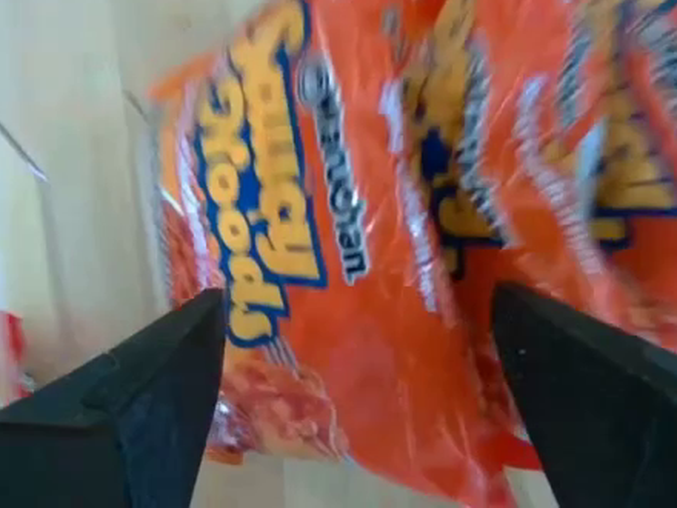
L/R offset to the orange packets seen at (336, 247) from the tips? Left: 0.3 cm
Tell me the along-axis distance from the gripper's tips to the orange packets seen at (336, 247). 0.7 cm
